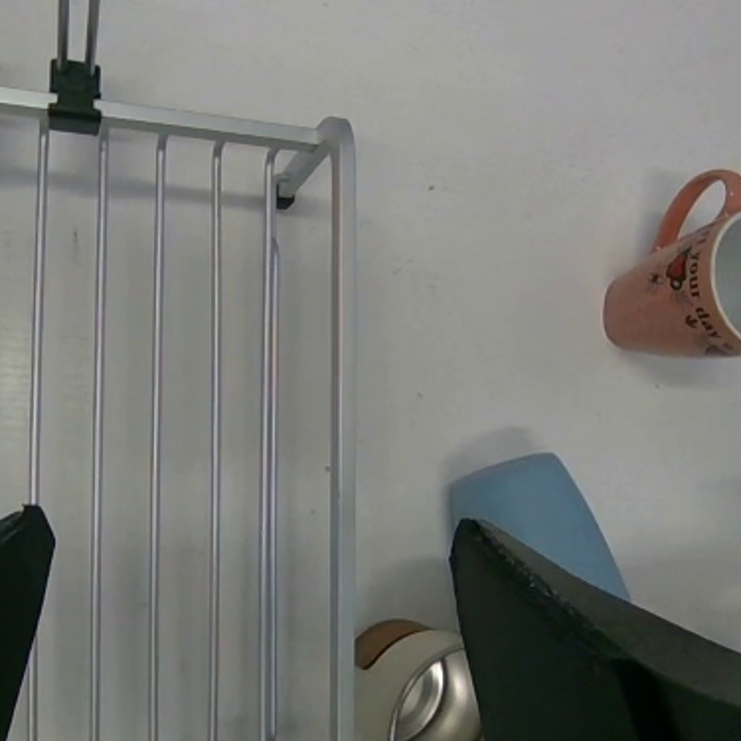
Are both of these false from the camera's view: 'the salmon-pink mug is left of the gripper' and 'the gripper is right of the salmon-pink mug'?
yes
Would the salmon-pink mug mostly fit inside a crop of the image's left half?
no
